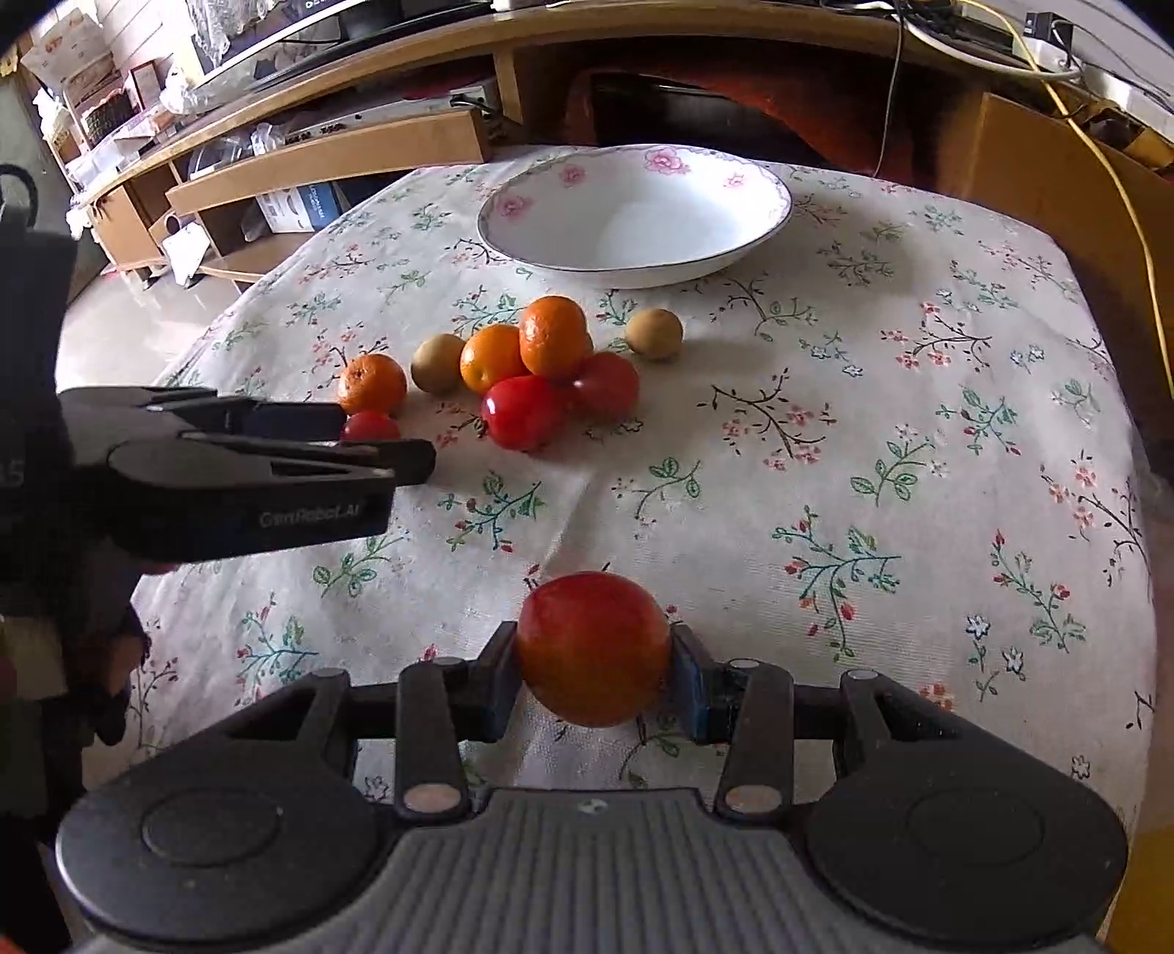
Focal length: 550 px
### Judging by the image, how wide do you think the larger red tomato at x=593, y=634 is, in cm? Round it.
4 centimetres

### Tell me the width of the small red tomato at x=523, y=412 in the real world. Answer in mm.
33 millimetres

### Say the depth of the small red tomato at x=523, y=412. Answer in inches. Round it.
8 inches

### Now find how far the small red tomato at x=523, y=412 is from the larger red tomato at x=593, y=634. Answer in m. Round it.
0.12 metres

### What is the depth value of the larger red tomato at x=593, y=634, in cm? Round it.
12 centimetres

